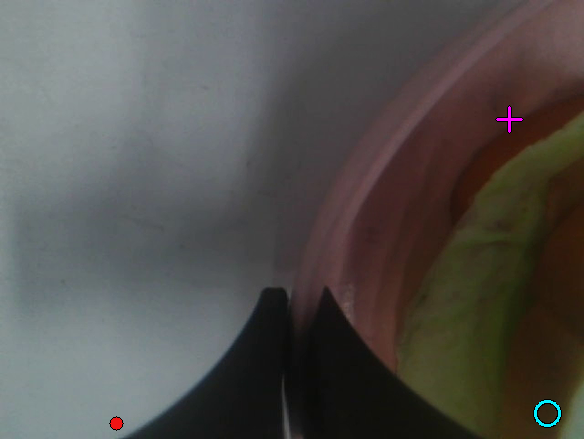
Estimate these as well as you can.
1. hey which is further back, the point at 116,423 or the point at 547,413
point at 116,423
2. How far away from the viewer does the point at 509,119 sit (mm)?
124
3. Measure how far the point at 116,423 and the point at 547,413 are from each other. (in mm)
125
